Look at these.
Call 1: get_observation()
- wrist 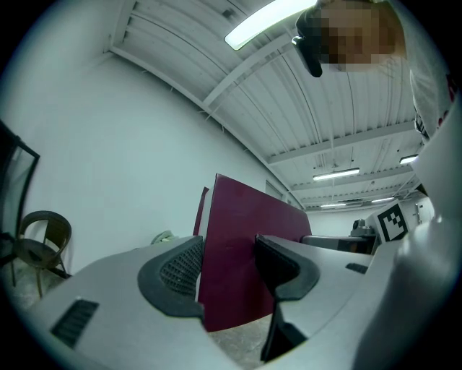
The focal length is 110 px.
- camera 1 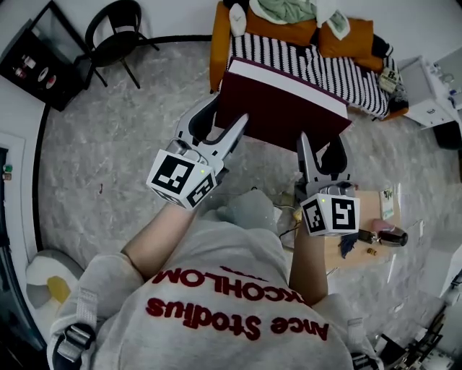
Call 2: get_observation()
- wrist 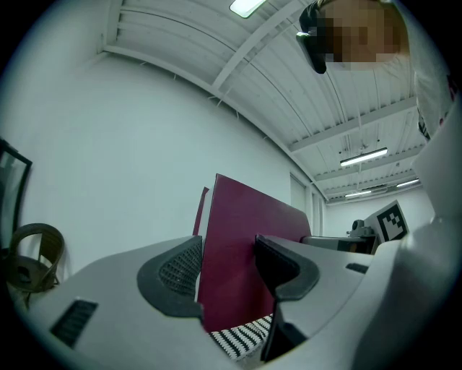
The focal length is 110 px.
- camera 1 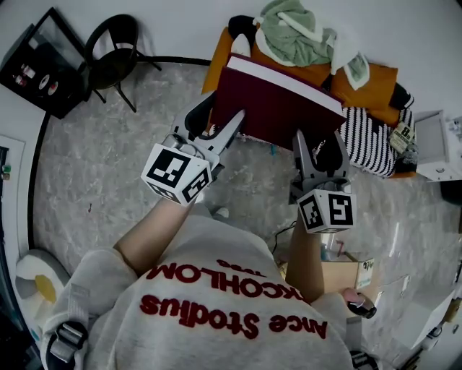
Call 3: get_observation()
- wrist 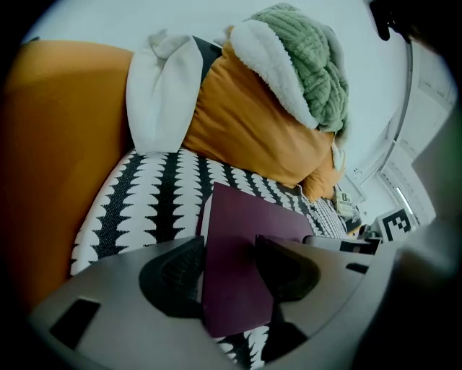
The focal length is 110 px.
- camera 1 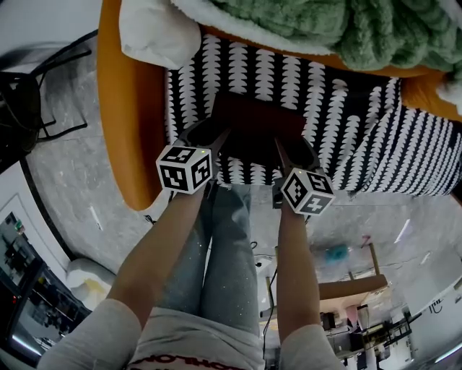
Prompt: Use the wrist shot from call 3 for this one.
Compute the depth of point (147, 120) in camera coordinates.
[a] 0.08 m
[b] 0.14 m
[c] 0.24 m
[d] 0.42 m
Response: b

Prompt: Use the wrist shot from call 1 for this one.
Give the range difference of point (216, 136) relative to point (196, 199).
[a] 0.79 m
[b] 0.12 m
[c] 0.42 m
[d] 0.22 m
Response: c

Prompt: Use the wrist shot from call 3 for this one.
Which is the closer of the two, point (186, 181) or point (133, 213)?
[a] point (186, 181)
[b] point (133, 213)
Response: b

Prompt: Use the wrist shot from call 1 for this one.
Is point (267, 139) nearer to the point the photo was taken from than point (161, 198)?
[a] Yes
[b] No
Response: b

